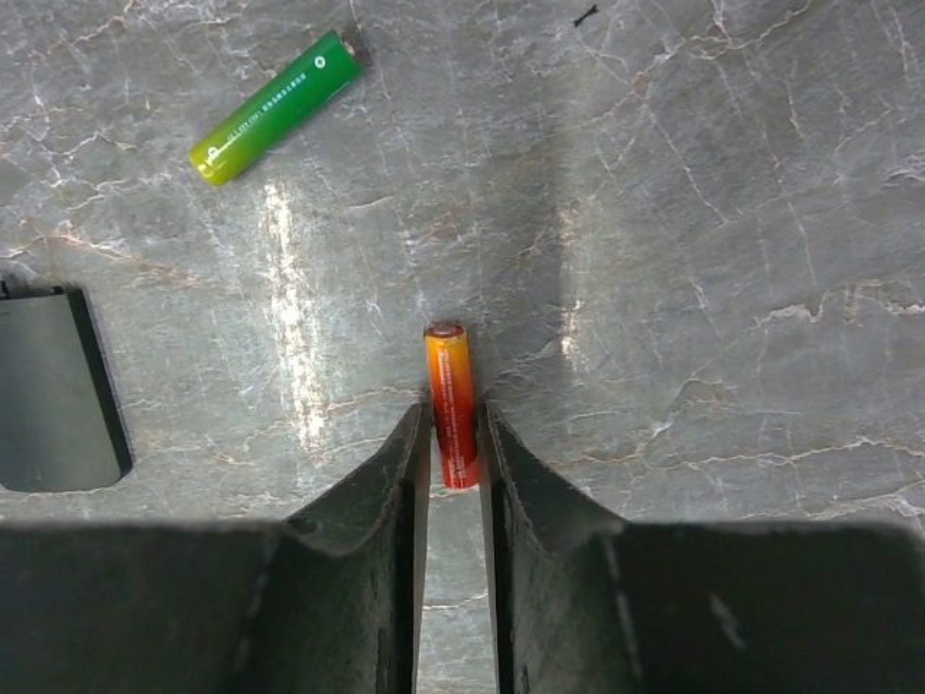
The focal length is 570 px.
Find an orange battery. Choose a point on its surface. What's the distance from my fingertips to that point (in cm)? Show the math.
Where the fingertips would meet: at (451, 417), depth ~ 14.9 cm
Orange battery: at (444, 339), depth ~ 13.7 cm
Ahead = object depth - fingertip depth = 13.7 - 14.9 = -1.2 cm
Right of the fingertips ~ -0.2 cm
Down from the fingertips ~ -2.0 cm
Total distance = sqrt(ahead**2 + right**2 + down**2) = sqrt((-1.2)**2 + (-0.2)**2 + (-2.0)**2) = 2.3 cm
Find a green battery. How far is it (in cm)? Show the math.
Position in the image: (325, 68)
Opposite edges: (199, 172), (350, 48)
Apparent size = sqrt((350 - 199)**2 + (172 - 48)**2) = 195 px
True size ~ 4.3 cm
Distance from the camera = focal length * true size / apparent size = 570 * 4.3 / 195 = 12.6 cm
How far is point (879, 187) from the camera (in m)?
0.13
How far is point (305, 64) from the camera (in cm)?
11.8
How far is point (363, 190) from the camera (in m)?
0.14
